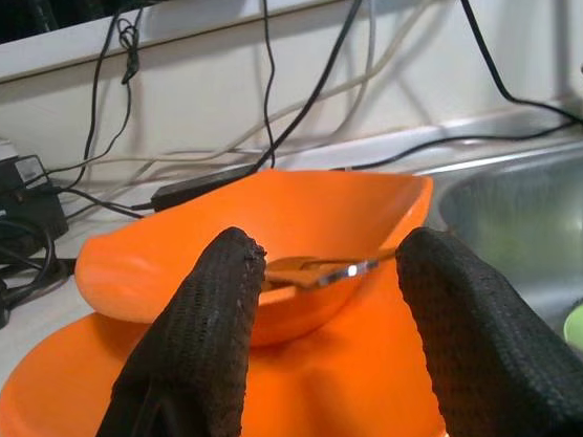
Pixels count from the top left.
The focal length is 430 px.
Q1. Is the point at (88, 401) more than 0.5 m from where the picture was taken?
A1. no

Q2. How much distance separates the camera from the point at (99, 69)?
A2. about 51.1 cm

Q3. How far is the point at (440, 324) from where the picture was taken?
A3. about 7.9 cm

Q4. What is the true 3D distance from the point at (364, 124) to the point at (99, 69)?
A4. about 33.1 cm

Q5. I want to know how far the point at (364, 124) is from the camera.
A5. about 54.4 cm

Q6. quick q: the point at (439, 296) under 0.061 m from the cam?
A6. no

